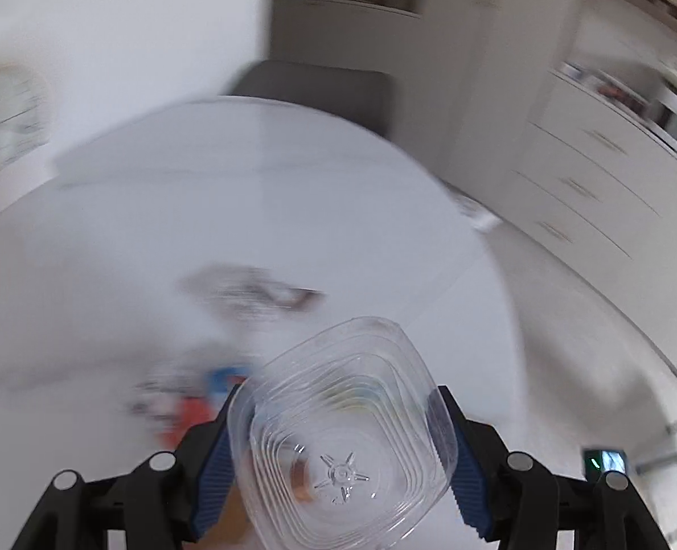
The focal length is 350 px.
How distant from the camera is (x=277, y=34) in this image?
2.263 m

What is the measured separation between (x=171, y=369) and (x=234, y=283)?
13.0cm

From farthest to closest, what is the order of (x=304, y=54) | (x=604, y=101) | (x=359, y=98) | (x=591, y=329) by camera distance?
(x=304, y=54) → (x=591, y=329) → (x=604, y=101) → (x=359, y=98)

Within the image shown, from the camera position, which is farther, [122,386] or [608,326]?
[608,326]

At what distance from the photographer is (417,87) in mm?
1820

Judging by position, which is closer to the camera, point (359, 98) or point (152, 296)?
point (152, 296)

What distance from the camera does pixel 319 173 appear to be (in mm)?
588

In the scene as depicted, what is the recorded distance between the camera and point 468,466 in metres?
0.077

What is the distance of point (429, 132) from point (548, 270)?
1.039 metres

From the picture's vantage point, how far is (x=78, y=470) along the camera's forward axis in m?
0.228

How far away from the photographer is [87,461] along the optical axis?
0.237m

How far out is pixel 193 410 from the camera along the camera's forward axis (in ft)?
0.837

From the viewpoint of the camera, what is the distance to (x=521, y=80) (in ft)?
4.546

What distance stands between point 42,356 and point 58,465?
0.452 feet

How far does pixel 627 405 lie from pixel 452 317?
5.021 ft

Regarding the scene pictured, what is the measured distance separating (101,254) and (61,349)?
0.503ft

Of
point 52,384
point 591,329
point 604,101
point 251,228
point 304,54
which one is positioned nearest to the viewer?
point 52,384

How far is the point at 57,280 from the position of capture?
0.372m

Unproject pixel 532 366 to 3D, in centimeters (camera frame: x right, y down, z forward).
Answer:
(79.6, 35.7, 125.1)

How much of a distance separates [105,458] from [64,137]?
0.716 meters

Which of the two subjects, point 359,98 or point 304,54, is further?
point 304,54

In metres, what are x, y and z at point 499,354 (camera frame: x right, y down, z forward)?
(0.192, 0.092, 0.382)

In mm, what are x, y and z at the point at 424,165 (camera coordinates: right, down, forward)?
(530, -687, 2080)
